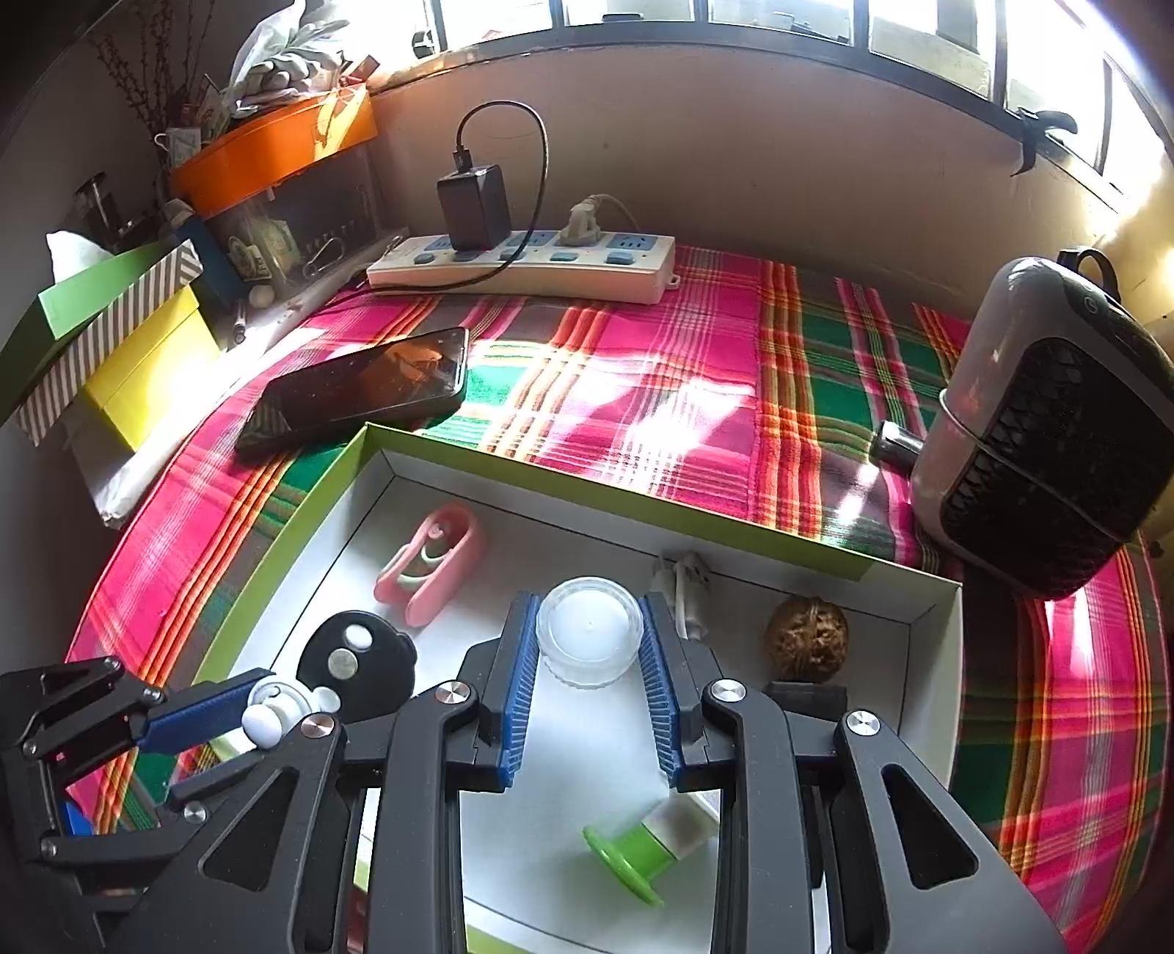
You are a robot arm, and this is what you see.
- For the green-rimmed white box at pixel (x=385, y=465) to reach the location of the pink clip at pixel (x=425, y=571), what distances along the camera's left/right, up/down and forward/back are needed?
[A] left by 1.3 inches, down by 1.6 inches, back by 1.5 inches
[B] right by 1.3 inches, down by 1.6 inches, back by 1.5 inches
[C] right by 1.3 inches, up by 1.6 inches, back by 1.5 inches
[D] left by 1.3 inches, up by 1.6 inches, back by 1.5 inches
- B
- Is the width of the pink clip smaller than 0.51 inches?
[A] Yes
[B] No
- B
